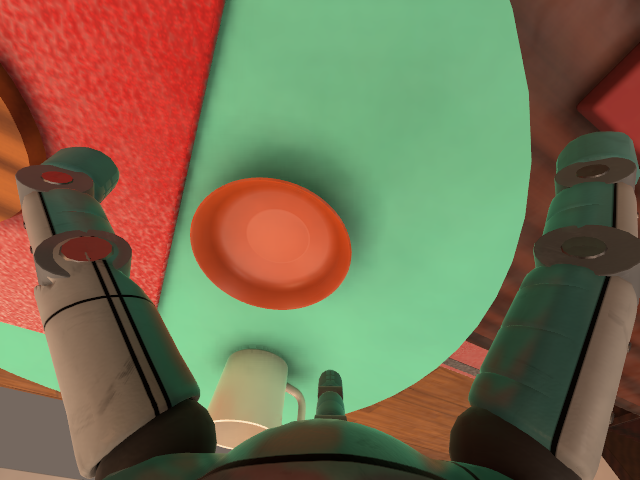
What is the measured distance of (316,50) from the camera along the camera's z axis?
14.3cm

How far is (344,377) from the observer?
0.352 meters

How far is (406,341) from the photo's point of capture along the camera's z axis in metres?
0.299

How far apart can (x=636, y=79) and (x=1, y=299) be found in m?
0.654

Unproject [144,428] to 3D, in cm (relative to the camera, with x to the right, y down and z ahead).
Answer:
(-3.1, 3.4, 4.1)

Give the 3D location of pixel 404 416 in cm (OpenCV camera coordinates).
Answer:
(54.5, 113.8, 146.8)

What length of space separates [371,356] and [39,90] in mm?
406

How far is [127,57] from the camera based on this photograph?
0.141 metres

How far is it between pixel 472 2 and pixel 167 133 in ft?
0.681

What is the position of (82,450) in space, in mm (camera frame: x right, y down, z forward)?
(-40, 35, 38)

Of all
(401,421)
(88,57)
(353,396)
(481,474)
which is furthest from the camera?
(401,421)

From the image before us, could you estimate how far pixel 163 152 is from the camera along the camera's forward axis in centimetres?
17.1

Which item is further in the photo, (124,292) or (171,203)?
(171,203)

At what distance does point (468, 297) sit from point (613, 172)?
219 millimetres

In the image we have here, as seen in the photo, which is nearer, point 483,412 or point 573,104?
point 483,412

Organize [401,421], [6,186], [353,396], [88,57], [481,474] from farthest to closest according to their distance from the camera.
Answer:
[401,421] > [353,396] > [6,186] > [88,57] > [481,474]

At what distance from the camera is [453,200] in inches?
7.58

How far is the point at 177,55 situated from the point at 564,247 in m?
0.205

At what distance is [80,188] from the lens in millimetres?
72

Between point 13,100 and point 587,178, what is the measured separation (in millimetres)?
301

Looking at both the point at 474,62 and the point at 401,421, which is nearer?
the point at 474,62

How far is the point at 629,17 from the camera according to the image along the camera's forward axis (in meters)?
0.173

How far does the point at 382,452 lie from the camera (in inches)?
1.00
